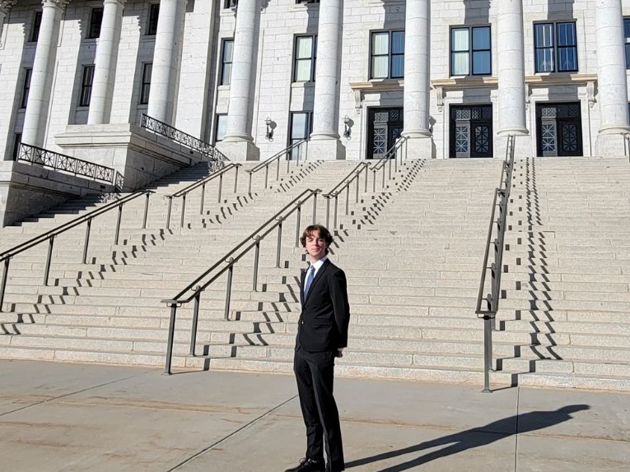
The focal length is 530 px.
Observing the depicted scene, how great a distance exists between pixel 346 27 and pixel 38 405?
90.9ft

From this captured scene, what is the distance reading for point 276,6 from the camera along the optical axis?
3122 cm

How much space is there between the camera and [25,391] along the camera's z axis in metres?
6.49

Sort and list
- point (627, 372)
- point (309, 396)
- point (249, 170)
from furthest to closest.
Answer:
point (249, 170), point (627, 372), point (309, 396)

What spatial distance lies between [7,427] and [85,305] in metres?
5.39

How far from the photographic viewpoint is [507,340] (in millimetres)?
7505

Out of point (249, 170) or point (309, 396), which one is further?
point (249, 170)

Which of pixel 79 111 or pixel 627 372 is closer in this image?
pixel 627 372

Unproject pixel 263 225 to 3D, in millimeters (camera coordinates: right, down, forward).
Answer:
(-961, -202, 10665)

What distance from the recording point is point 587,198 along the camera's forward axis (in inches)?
542

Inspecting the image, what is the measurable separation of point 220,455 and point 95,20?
124 feet

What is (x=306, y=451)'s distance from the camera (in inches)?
152

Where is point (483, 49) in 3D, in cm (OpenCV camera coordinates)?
(893, -987, 2729)

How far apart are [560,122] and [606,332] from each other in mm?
21260

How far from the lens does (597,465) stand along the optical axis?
3.71 metres

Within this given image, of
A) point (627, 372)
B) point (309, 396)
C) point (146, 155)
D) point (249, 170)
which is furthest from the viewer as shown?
point (146, 155)

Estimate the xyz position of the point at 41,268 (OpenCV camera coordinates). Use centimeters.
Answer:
(-590, 71, 1258)

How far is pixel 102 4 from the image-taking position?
35584 mm

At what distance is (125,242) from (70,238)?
7.20ft

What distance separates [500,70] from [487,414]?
20.8m

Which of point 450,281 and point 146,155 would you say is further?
point 146,155

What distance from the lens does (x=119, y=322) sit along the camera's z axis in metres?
9.53

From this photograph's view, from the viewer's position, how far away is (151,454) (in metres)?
4.26
